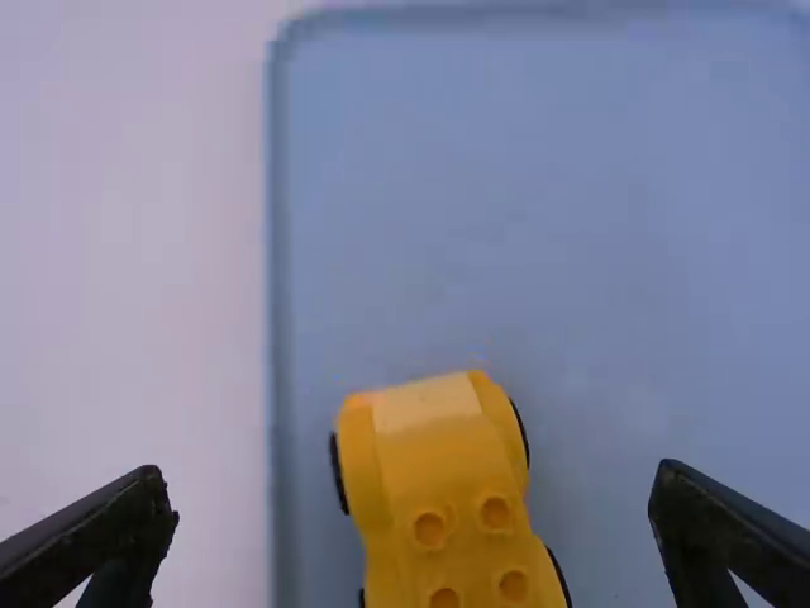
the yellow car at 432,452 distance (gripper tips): 3 centimetres.
